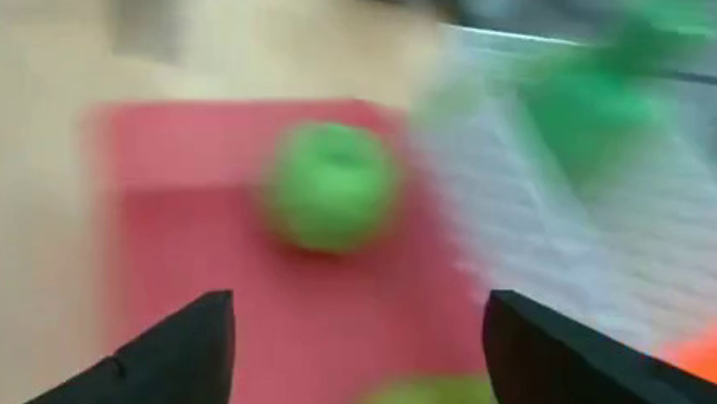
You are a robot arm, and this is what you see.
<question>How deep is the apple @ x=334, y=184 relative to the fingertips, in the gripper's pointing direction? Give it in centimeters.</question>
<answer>19.1</answer>
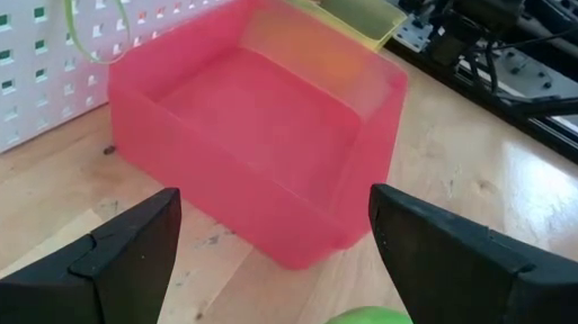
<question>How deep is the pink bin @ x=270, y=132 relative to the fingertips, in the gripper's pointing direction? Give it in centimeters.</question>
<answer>22.1</answer>
